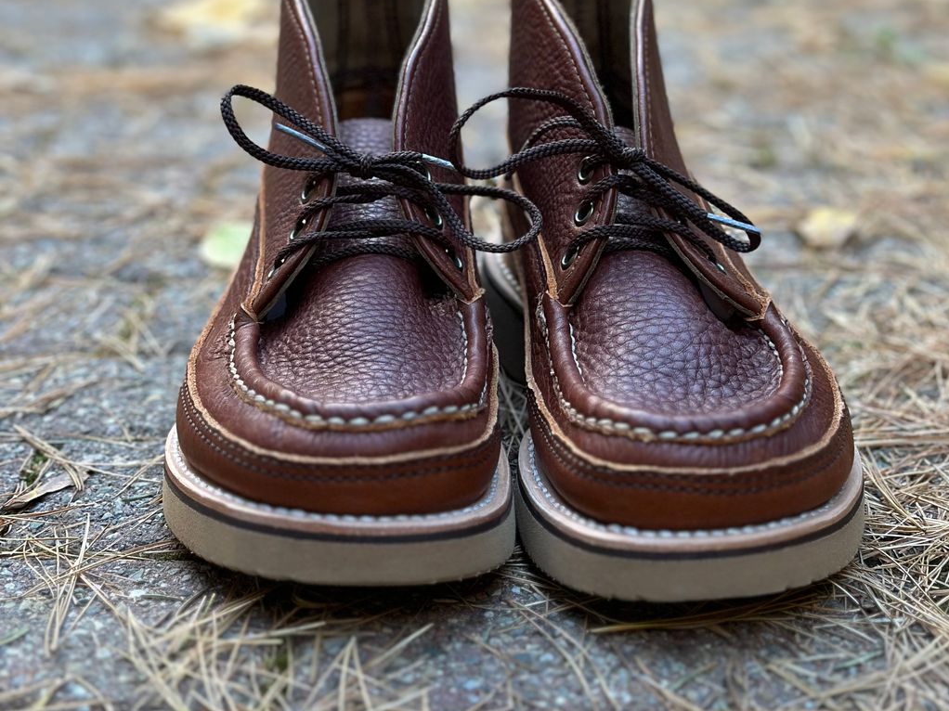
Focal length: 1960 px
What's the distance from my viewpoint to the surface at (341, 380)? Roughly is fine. The surface at (341, 380) sits about 25 inches away.
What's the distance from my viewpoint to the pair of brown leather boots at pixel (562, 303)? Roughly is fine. The pair of brown leather boots at pixel (562, 303) sits about 27 inches away.
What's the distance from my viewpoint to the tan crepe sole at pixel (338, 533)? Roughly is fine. The tan crepe sole at pixel (338, 533) sits about 24 inches away.
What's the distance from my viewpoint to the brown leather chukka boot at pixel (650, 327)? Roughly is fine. The brown leather chukka boot at pixel (650, 327) sits about 26 inches away.
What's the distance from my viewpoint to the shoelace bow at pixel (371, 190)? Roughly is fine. The shoelace bow at pixel (371, 190) sits about 27 inches away.
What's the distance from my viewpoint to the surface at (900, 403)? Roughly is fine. The surface at (900, 403) sits about 30 inches away.
